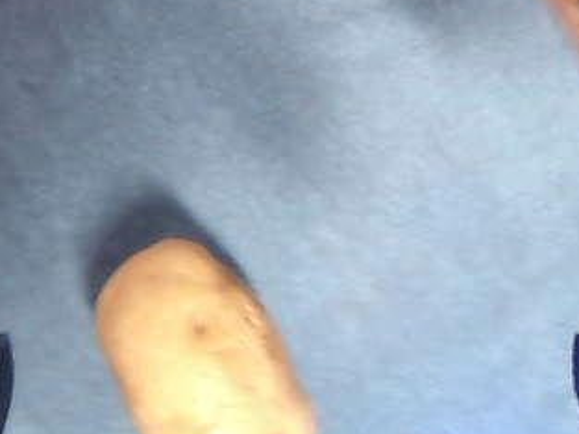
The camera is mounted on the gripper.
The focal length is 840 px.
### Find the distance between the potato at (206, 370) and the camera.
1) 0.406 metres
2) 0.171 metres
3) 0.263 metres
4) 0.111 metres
3

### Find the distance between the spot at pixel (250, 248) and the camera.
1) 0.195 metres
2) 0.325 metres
2

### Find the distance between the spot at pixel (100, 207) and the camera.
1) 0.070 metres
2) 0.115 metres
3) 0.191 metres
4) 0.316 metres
4

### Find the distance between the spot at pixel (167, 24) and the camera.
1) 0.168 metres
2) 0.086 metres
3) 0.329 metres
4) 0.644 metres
3

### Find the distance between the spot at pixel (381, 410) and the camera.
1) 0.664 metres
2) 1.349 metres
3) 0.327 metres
3

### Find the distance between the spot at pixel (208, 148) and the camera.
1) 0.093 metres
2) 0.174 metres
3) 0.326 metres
3

